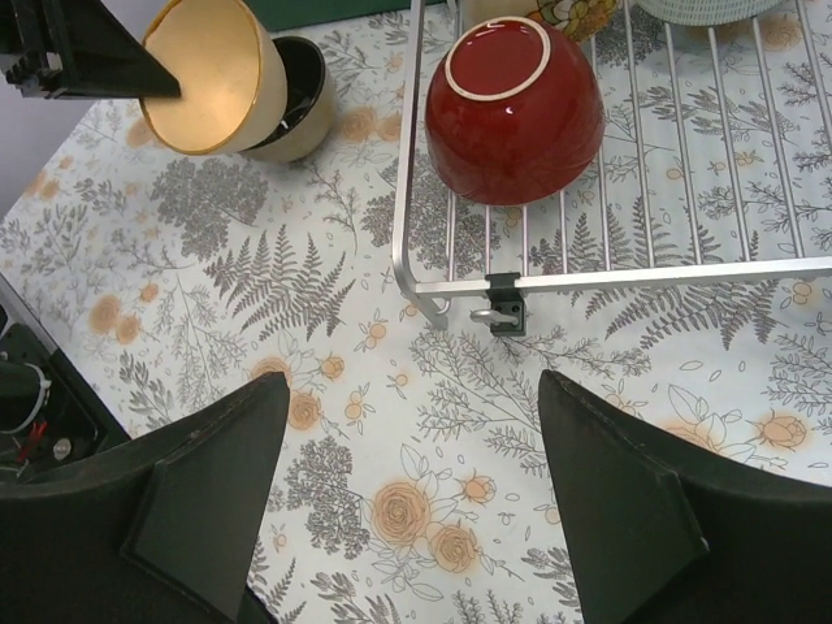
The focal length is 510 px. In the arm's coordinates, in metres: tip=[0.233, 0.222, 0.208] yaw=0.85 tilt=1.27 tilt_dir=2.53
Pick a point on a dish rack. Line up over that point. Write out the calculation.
Dish rack: pixel (503, 289)
Going straight down, the gripper lands at: (522, 456)
Offset right in the image ≈ 0.008 m (measured parallel to the ground, though from here the point appears left of the landing spot)
Offset up in the image ≈ 0.080 m
Image right, in the arm's axes = (cos(yaw), sin(yaw)) = (cos(0.85), sin(0.85)) = (0.660, 0.751)
Image up, in the arm's axes = (-sin(yaw), cos(yaw)) = (-0.751, 0.660)
Move = offset right × image right + offset up × image up = 0.008 × (0.660, 0.751) + 0.080 × (-0.751, 0.660) = (-0.055, 0.059) m
New position = tip + move = (0.233, 0.222) + (-0.055, 0.059) = (0.178, 0.281) m
Length of the move = √((-0.055)² + 0.059²) = 0.081 m
Lined up already (within 0.02 m)? 0.081 ≥ 0.02, so no
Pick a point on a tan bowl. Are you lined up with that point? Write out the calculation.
Tan bowl: pixel (212, 44)
Going straight down, the gripper lands at: (522, 456)
Offset right in the image ≈ -0.181 m
Offset up in the image ≈ 0.283 m
Image right, in the arm's axes = (cos(yaw), sin(yaw)) = (cos(0.85), sin(0.85)) = (0.660, 0.751)
Image up, in the arm's axes = (-sin(yaw), cos(yaw)) = (-0.751, 0.660)
Move = offset right × image right + offset up × image up = -0.181 × (0.660, 0.751) + 0.283 × (-0.751, 0.660) = (-0.332, 0.051) m
New position = tip + move = (0.233, 0.222) + (-0.332, 0.051) = (-0.099, 0.273) m
Length of the move = √((-0.332)² + 0.051²) = 0.336 m
Lined up (within 0.02 m)? 0.336 ≥ 0.02, so no
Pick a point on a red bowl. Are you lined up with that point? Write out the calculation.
Red bowl: pixel (515, 109)
Going straight down, the gripper lands at: (522, 456)
Offset right in the image ≈ 0.027 m
Offset up in the image ≈ 0.169 m
Image right, in the arm's axes = (cos(yaw), sin(yaw)) = (cos(0.85), sin(0.85)) = (0.660, 0.751)
Image up, in the arm's axes = (-sin(yaw), cos(yaw)) = (-0.751, 0.660)
Move = offset right × image right + offset up × image up = 0.027 × (0.660, 0.751) + 0.169 × (-0.751, 0.660) = (-0.109, 0.132) m
New position = tip + move = (0.233, 0.222) + (-0.109, 0.132) = (0.124, 0.354) m
Length of the move = √((-0.109)² + 0.132²) = 0.171 m
Lined up (within 0.02 m)? 0.171 ≥ 0.02, so no
